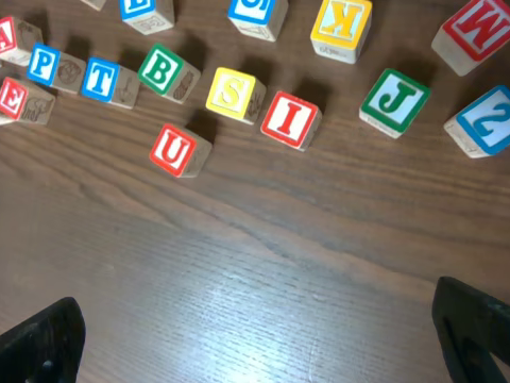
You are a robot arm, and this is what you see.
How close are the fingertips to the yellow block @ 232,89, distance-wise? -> 6.9 in.
